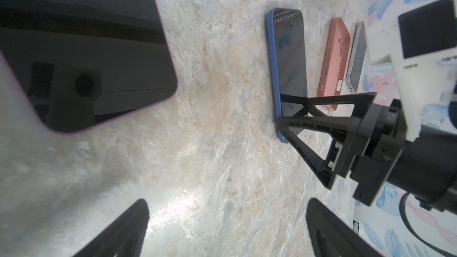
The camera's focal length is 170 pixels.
Robot, is the phone located at (284, 20) under 30 cm from your finger tips? Answer yes or no.
yes
